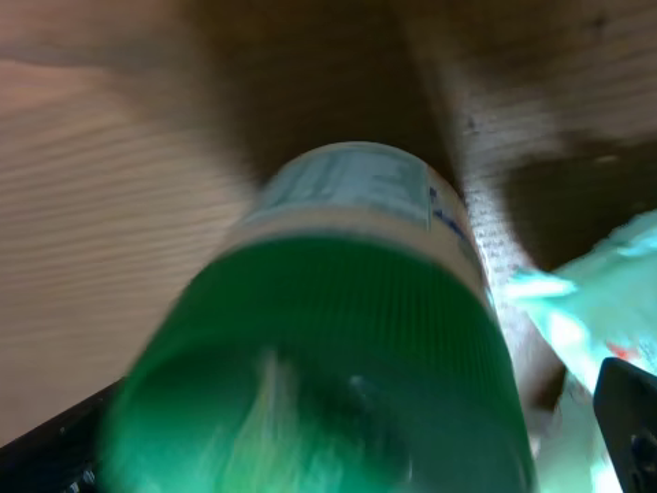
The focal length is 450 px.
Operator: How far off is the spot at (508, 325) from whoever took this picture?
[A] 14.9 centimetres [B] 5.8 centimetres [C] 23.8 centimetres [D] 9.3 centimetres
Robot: A
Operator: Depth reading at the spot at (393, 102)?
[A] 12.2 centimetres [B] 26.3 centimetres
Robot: A
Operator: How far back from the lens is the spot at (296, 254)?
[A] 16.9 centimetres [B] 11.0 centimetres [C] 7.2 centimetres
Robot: C
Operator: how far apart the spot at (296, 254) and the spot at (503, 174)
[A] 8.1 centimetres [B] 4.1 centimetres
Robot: A
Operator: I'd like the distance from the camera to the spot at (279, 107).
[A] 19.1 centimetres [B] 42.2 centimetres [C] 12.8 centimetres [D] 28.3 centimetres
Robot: C
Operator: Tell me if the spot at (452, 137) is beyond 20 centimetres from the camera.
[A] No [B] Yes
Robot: A
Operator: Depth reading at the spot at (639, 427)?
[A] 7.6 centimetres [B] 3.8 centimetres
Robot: A
